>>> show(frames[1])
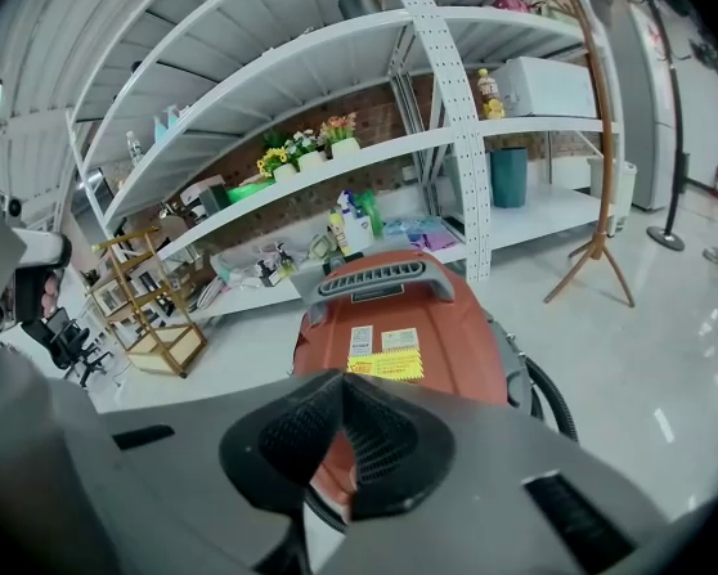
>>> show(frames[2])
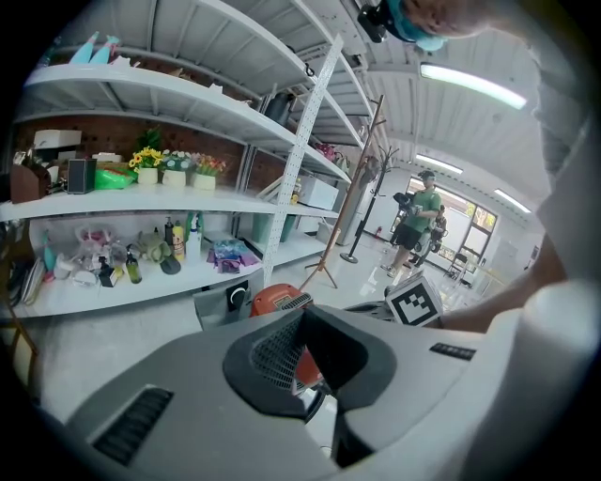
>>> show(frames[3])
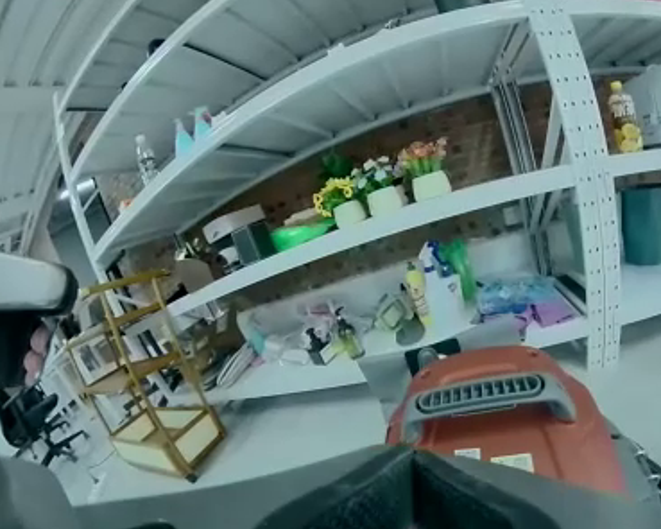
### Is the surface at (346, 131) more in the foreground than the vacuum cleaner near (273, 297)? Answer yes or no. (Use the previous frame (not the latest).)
No.

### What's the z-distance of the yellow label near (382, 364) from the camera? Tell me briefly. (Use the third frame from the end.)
That's 0.16 m.

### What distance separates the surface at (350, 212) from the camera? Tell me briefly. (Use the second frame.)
Maybe 2.39 m.

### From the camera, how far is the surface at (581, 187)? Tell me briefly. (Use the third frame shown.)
Roughly 0.47 m.

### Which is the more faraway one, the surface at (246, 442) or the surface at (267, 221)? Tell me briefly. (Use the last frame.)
I'd go with the surface at (267, 221).

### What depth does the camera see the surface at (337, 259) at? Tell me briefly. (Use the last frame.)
1.51 m or so.

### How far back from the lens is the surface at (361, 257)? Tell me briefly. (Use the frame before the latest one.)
Around 2.36 m.

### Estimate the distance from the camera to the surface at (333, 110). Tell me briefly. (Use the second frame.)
The depth is 0.83 m.

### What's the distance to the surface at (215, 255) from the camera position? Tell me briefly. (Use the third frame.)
The surface at (215, 255) sits about 1.03 m away.

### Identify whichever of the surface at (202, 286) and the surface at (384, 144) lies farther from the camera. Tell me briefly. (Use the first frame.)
Probably the surface at (202, 286).

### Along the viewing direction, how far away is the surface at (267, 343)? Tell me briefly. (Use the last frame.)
1.24 m.

